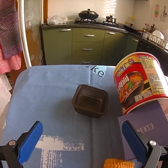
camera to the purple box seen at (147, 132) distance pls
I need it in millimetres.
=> The depth is 107 mm.
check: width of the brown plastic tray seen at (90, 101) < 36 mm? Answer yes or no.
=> no
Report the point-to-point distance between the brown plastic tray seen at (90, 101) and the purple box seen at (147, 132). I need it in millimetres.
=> About 147 mm.
